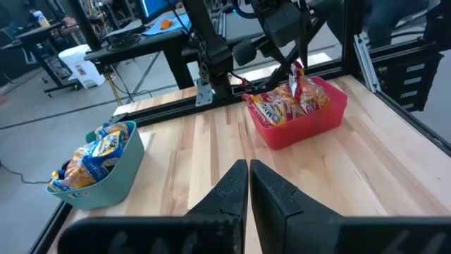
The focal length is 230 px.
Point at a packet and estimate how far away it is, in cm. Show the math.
Position in the image: (276, 109)
Edge pixels: (255, 113), (291, 96)
Size in the image = √((291 − 255)² + (113 − 96)²) = 40 px
Actual size ≈ 8.2 cm
Distance = focal length × actual size ÷ size in the image = 230 × 8.2 ÷ 40 = 47.1 cm
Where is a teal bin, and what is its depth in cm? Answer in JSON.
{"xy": [103, 194], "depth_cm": 43.5}
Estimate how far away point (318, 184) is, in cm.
38.9
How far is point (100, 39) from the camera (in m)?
1.045
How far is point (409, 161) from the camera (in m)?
0.376
